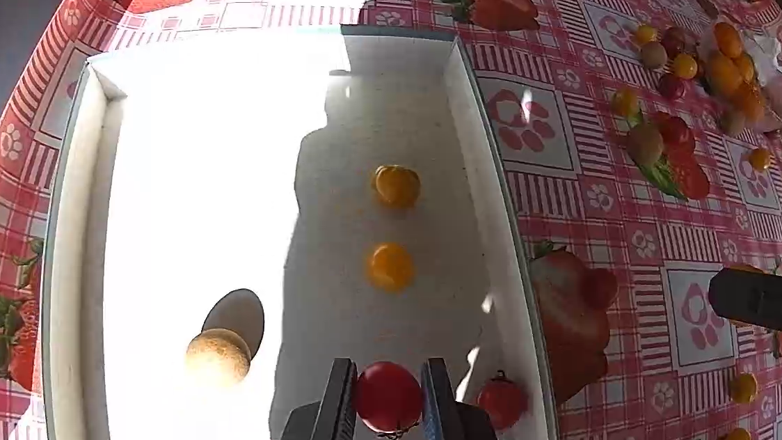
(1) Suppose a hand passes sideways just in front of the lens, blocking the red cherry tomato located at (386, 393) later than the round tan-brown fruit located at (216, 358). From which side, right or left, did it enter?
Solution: left
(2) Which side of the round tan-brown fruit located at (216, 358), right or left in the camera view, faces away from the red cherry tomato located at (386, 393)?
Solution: left
